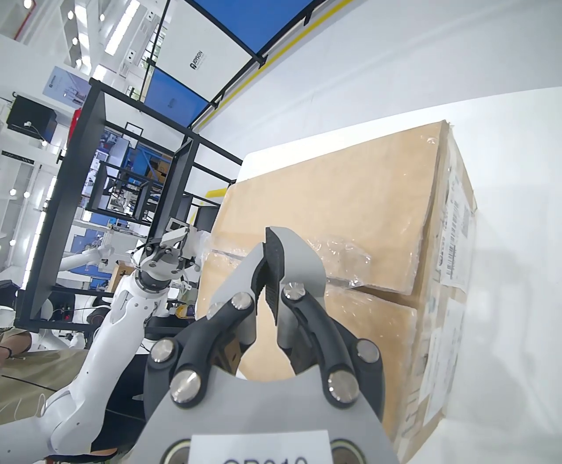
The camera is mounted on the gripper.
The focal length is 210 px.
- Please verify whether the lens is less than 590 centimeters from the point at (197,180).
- yep
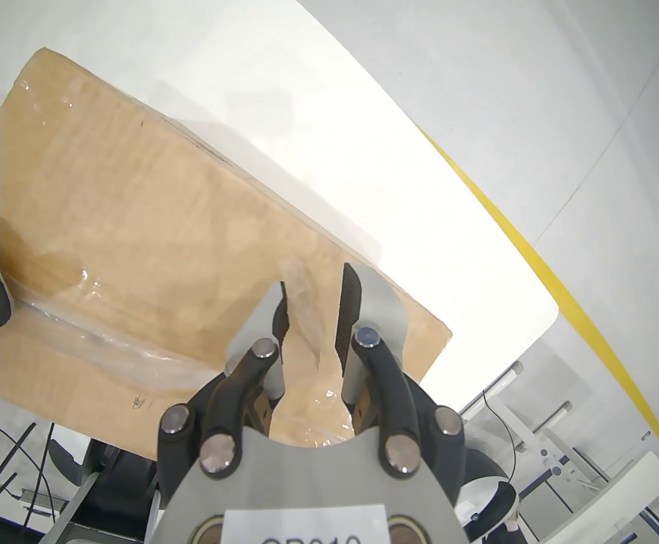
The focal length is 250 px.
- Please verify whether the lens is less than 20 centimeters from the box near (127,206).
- yep
